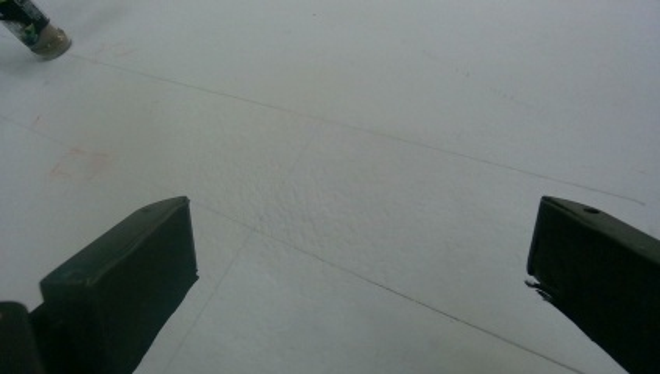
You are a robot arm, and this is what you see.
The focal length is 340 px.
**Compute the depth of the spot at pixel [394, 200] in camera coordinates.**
~20.2 cm.

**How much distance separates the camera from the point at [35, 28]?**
~34.8 cm.

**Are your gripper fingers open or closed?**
They are open, with a wide gap between them.

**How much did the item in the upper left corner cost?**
I can't tell its price from this view.

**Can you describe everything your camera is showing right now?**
I see a pale, lightly textured surface with thin straight lines drawn across it and a few faint reddish marks on the left. My two dark gripper fingers reach in from the lower corners. Part of a dark, patterned object with a brownish end pokes into view at the top left.

